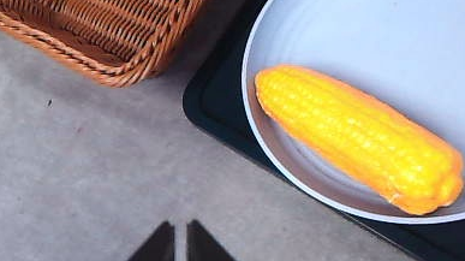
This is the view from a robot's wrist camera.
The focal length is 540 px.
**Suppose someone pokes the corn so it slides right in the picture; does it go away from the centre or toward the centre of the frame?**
away from the centre

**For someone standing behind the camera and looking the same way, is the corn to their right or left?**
right

